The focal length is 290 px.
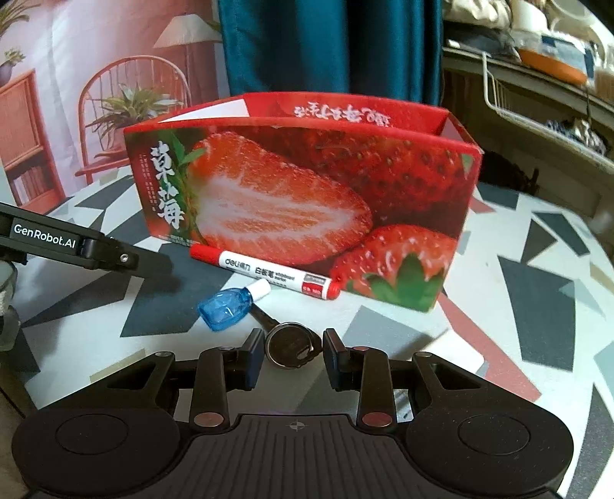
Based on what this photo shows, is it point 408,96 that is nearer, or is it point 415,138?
point 415,138

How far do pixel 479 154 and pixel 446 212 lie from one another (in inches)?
1.63

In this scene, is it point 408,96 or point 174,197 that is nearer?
point 174,197

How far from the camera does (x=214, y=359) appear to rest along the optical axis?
0.278 ft

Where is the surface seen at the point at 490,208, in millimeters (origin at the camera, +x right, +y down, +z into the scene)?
(291, -90, 346)

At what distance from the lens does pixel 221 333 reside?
7.79 inches

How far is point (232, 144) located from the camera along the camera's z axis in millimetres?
186

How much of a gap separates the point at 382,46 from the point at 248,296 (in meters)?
0.479

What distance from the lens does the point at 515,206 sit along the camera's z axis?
0.357 meters

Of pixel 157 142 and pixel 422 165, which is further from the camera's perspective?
pixel 157 142

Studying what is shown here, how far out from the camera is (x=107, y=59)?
59.0 cm

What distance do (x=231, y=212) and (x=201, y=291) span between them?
0.070 meters

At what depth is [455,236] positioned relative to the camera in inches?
6.24

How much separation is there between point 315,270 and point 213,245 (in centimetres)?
10.2

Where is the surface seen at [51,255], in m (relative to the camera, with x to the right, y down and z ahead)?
(-0.112, -0.006, 0.097)

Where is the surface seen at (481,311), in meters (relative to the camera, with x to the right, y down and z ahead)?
(0.155, 0.035, 0.200)

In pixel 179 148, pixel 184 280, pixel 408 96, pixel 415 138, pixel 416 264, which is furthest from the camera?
pixel 408 96

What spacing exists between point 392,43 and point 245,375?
0.537 metres

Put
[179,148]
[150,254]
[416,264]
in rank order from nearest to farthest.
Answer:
[150,254] → [416,264] → [179,148]

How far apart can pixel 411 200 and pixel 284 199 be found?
0.282 feet

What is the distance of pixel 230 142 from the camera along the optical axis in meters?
0.185

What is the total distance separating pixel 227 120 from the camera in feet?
0.580

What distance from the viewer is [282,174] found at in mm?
185
